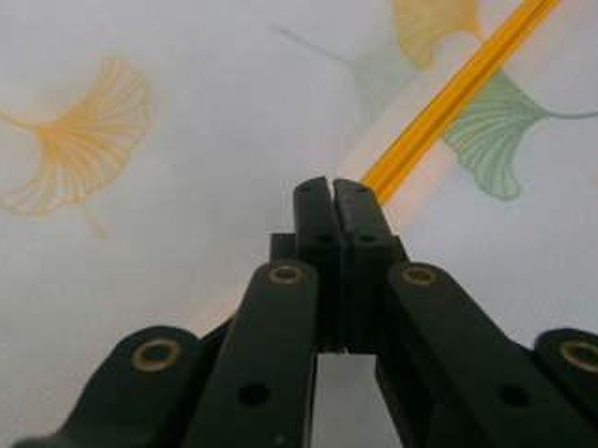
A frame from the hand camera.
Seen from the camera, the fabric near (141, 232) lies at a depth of twelve centimetres.
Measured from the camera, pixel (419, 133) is thirteen centimetres away.
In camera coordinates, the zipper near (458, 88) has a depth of thirteen centimetres.
